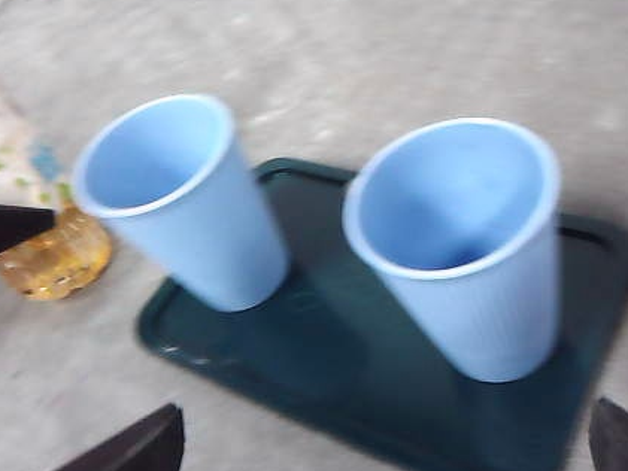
<question>distance camera the spot at 76,283
In cm, please. Reply in plain English.</question>
<answer>Estimated at 46.4 cm.</answer>
<question>For this image, determine the depth of the spot at 466,173. In cm, please. Reply in plain English.</question>
<answer>Looks like 29.8 cm.</answer>
<question>What's the distance from my viewpoint to the spot at 187,225? In cm, please. Reply in plain English.</question>
<answer>33.4 cm from the camera.</answer>
<question>please estimate depth for the spot at 324,9
In cm, please. Reply in plain English.</question>
<answer>Close to 59.2 cm.</answer>
<question>How far back from the lens is the spot at 276,175? In cm, please. Reply in plain English.</question>
<answer>Somewhere near 47.2 cm.</answer>
<question>How far apart, point to point, are the spot at 324,9 and the spot at 276,175? In cm, please. Reply in plain English.</question>
<answer>About 19.7 cm.</answer>
